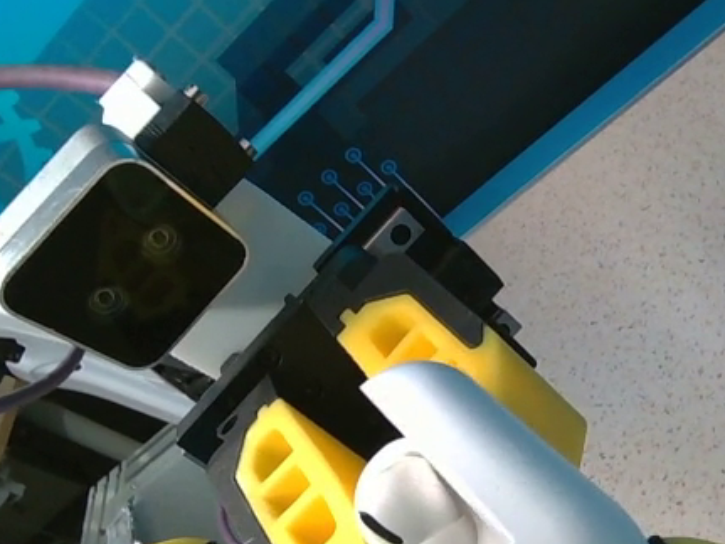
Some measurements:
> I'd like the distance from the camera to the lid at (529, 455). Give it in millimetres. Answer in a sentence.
The lid at (529, 455) lies at roughly 88 mm from the camera.
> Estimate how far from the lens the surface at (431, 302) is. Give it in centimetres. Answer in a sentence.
The surface at (431, 302) has a depth from the camera of 14 cm.
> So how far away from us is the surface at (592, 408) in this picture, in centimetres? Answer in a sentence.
The distance from the camera to the surface at (592, 408) is 49 cm.
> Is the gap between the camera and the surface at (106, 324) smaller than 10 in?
yes
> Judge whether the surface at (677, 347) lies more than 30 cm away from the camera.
yes
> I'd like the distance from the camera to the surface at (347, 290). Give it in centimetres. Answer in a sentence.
The camera sees the surface at (347, 290) at a depth of 16 cm.
